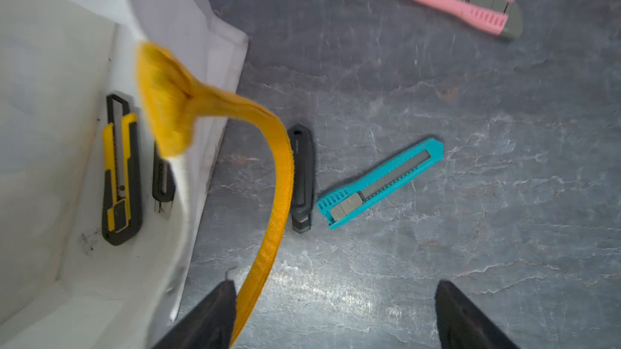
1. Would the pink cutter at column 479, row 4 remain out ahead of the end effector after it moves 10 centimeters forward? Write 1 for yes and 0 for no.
1
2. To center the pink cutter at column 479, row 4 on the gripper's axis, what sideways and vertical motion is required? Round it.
15 centimeters right, then 11 centimeters up.
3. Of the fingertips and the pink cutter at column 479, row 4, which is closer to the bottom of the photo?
The fingertips.
